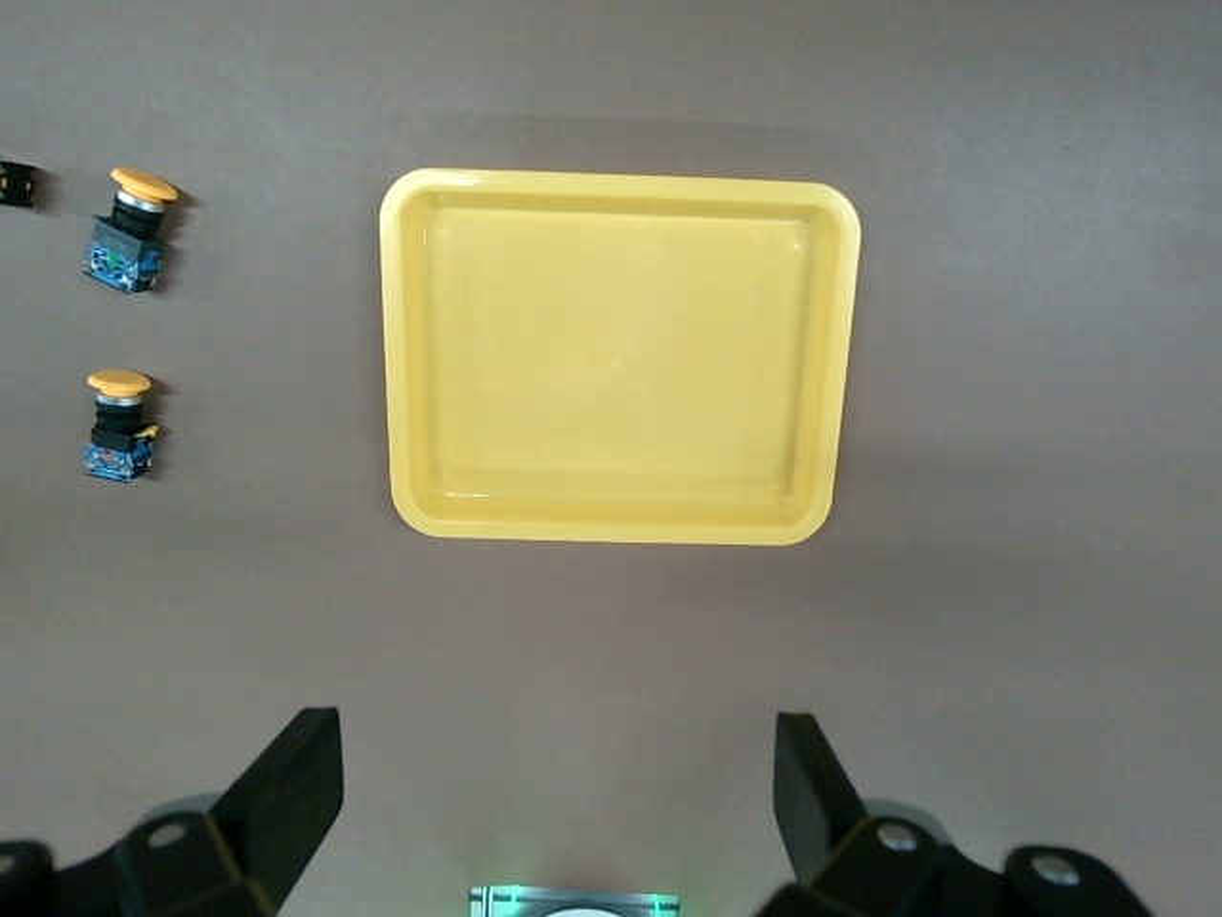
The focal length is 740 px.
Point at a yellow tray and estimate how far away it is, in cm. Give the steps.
Location: (621, 352)
Edge pixels: (384, 351), (846, 364)
Apparent size = √((846 − 384)² + (364 − 351)²) = 462 px
True size ≈ 33.2 cm
Distance from the camera = focal length × true size / apparent size = 740 × 33.2 / 462 = 53.2 cm
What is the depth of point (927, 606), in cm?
61.1
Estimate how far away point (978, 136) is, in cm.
52.1
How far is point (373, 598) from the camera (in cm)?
60.6
